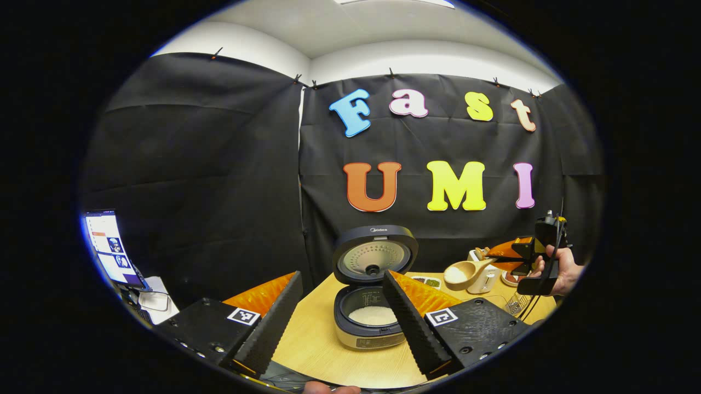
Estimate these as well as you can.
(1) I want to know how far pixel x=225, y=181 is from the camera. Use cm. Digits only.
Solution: 66.1
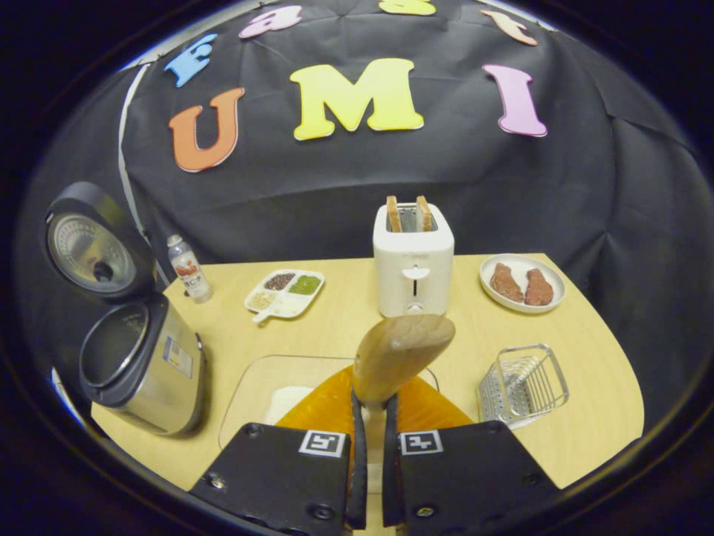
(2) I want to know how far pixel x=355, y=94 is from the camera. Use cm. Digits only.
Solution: 50.0
